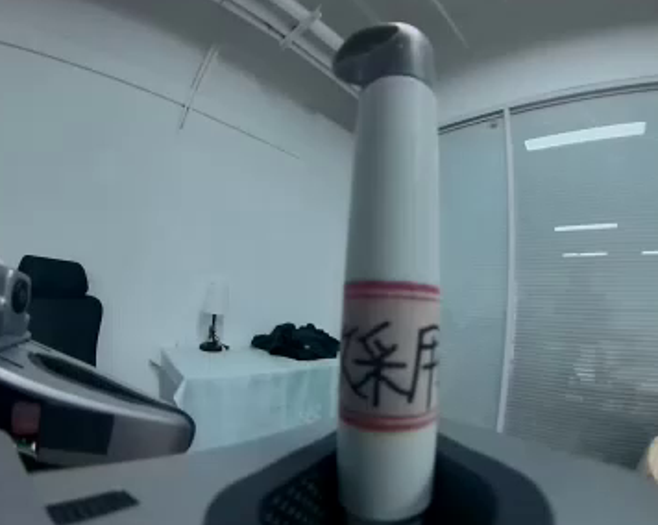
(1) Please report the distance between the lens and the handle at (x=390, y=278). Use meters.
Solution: The handle at (x=390, y=278) sits about 0.066 meters away.
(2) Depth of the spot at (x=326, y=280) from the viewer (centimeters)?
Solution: 214.7 centimeters from the camera.
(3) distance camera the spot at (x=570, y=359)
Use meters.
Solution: Somewhere near 0.944 meters.
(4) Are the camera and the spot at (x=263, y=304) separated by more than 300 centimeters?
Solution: No
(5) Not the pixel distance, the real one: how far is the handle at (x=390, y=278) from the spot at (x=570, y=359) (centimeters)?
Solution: Looks like 146.8 centimeters.
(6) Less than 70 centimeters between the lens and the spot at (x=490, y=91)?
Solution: No
